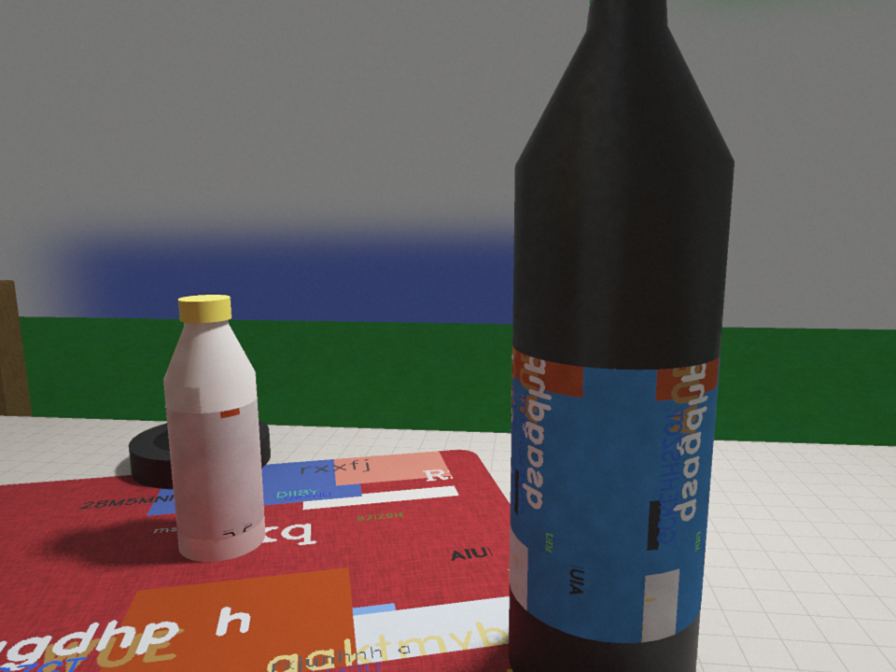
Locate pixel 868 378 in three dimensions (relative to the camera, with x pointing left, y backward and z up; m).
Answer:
(-2.071, -3.216, -0.209)

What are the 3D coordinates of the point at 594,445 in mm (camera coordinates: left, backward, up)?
(-57, -254, -43)

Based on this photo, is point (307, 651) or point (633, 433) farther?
point (307, 651)

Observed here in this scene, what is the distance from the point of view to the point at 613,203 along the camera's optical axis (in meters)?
0.235

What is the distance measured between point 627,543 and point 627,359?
75 mm

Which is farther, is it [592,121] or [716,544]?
[716,544]

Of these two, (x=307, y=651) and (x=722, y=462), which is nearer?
(x=307, y=651)

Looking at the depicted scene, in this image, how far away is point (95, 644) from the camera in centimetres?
32.9

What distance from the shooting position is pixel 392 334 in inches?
173.68

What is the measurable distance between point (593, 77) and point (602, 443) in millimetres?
140

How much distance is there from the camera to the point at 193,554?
1.336ft

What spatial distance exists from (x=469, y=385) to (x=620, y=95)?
289.9 centimetres

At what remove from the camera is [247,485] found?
411mm

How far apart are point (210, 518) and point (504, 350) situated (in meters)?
3.530

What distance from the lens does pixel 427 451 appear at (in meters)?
0.591

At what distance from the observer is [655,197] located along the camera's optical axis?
0.233 metres

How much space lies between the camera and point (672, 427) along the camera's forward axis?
0.826ft

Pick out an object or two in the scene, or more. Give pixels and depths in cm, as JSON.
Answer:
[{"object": "bottle", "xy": [214, 436], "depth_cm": 39.2}]
